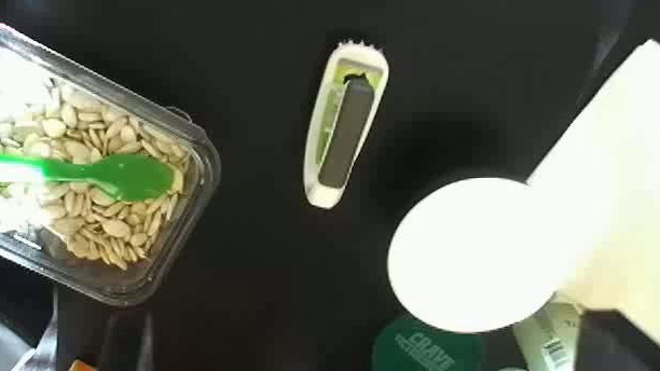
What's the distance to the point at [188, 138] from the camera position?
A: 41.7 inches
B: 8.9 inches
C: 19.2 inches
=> C
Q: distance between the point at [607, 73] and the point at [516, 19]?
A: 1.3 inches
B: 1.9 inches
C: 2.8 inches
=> C
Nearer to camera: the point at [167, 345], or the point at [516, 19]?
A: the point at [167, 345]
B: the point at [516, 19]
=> B
